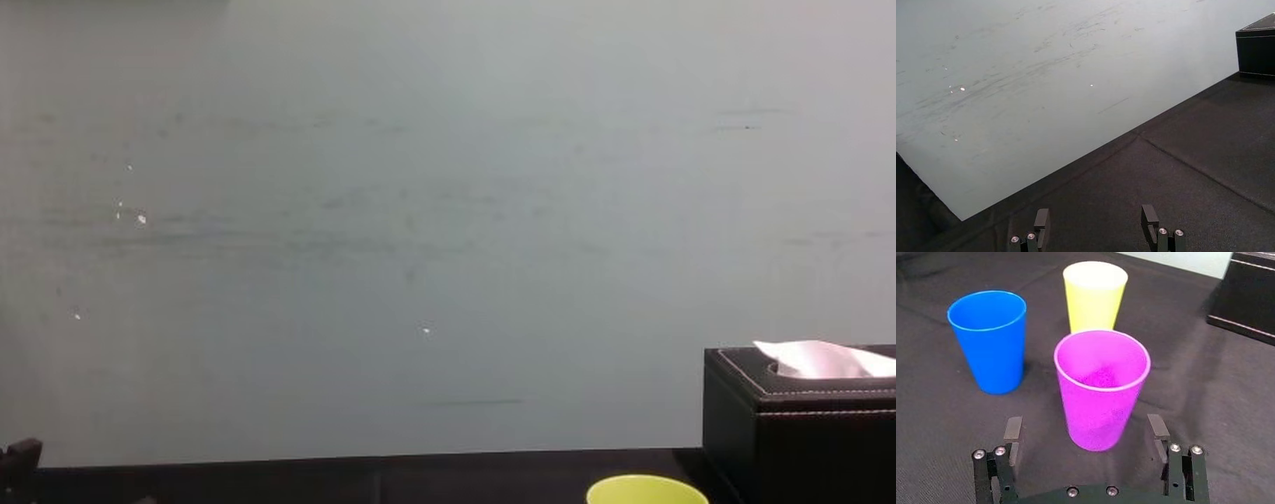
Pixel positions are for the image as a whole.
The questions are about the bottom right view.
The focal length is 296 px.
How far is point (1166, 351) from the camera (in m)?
0.332
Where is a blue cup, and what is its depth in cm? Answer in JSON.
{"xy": [989, 341], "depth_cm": 22.7}
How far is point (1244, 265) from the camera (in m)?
0.315
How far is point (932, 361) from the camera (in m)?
0.316
